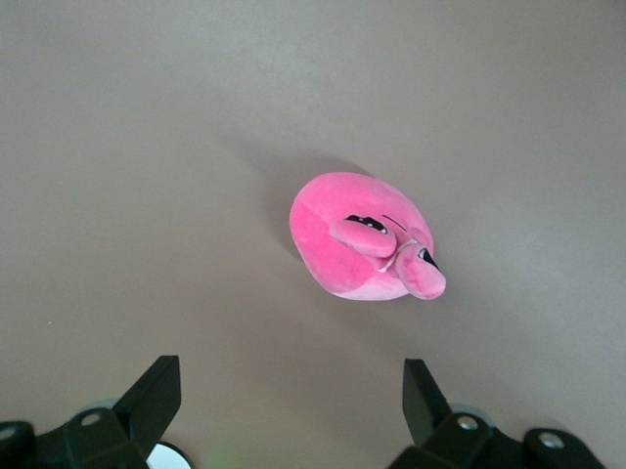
lateral correction for the pink toy at <362, 236> = right
Own-frame vertical end effector shift toward the pink toy at <362, 236> = up
lens-to-pink toy at <362, 236> distance (centimeters) = 35
